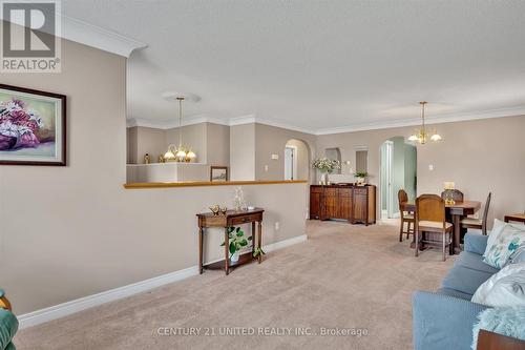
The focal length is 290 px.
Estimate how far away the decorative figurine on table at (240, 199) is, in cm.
406.8
